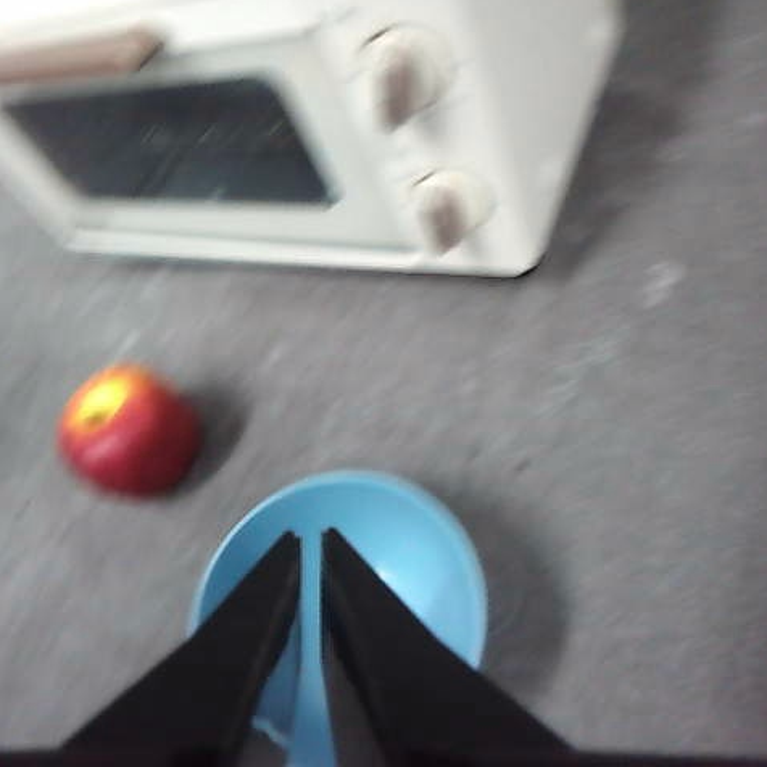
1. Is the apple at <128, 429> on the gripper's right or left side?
Left.
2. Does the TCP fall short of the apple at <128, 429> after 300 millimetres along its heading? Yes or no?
No.
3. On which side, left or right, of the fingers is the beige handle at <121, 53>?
Left.
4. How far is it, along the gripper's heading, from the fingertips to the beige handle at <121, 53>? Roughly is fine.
25 centimetres.
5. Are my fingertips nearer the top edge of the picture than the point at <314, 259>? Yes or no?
No.
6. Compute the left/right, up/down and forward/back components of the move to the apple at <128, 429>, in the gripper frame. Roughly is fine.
Left 9 centimetres; down 9 centimetres; forward 24 centimetres.
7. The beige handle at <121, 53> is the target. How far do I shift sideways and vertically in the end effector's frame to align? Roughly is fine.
Left 8 centimetres; up 9 centimetres.
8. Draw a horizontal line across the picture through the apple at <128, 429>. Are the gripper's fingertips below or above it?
Below.
